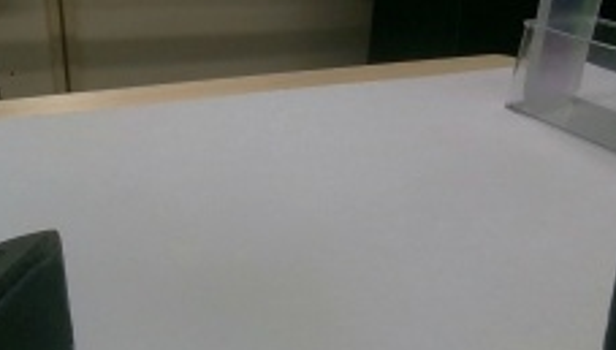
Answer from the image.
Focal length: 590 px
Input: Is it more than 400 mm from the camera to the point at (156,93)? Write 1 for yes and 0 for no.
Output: 1
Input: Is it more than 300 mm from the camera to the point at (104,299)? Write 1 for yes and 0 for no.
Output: 0
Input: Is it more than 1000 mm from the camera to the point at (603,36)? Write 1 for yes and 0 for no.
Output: 0
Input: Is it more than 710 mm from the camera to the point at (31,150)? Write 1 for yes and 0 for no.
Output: 0
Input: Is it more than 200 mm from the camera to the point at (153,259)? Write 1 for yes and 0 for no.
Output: 1
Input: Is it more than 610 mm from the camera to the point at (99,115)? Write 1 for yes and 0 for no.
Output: 0
